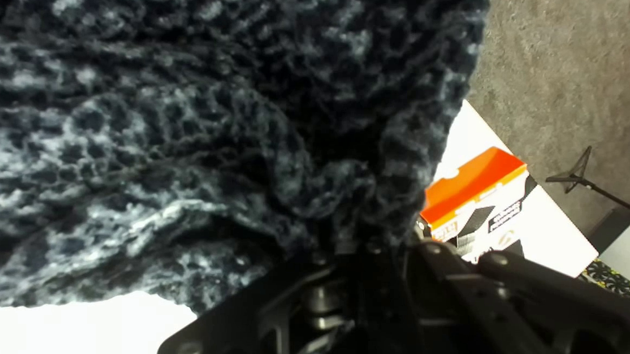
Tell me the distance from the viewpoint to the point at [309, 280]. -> About 11.2 centimeters.
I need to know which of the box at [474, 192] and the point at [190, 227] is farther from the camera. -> The box at [474, 192].
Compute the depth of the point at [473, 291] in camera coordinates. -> About 9.9 centimeters.
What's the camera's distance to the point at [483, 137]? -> About 56.1 centimeters.
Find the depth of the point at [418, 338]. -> About 8.1 centimeters.
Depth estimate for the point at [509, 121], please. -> About 189.8 centimeters.
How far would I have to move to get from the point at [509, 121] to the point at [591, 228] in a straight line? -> About 144.0 centimeters.
